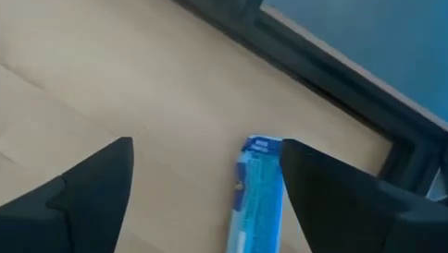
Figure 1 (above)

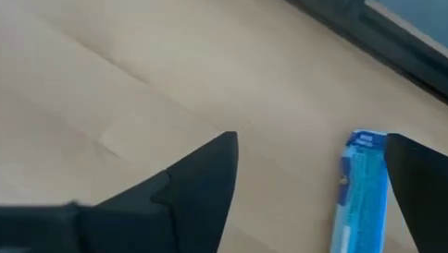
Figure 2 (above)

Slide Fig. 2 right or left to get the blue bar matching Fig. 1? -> left
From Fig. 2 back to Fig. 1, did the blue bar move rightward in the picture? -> no
